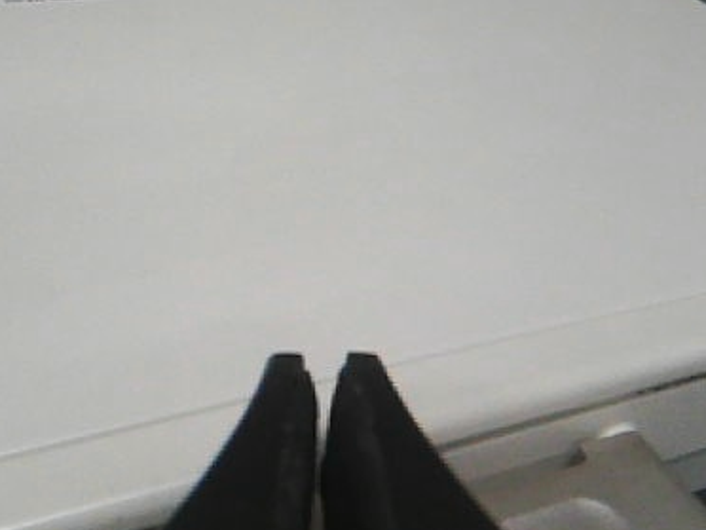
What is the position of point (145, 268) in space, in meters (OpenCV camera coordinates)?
(-0.037, 0.001, 0.166)

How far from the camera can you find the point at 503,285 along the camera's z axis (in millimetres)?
175

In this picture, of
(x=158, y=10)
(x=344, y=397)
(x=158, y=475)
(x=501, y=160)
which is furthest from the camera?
(x=158, y=10)

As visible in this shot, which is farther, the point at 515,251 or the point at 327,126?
the point at 327,126

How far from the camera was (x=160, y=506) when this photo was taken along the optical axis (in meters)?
0.13

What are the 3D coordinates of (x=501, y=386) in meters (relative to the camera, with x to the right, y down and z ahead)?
(0.024, 0.019, 0.153)

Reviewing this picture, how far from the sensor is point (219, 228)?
0.588 feet

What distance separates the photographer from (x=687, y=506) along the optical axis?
159 millimetres

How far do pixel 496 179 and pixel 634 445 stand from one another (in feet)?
0.21

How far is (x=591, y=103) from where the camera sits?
0.805 feet

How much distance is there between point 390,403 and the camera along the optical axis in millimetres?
100

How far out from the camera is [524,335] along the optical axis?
164mm

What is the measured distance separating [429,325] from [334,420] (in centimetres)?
6.6

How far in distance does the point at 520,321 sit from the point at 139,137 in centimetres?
9.3

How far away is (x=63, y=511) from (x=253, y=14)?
0.18m

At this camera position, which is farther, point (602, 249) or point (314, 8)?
point (314, 8)

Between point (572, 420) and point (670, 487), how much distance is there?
0.02m

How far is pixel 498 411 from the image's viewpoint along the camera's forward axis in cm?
15.2

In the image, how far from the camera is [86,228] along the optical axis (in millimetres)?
174

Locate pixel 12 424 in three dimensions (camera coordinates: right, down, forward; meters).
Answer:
(-0.048, 0.022, 0.134)

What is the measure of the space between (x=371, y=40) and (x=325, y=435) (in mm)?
180

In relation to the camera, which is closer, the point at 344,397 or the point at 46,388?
the point at 344,397

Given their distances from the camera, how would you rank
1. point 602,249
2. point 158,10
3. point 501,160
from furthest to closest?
1. point 158,10
2. point 501,160
3. point 602,249
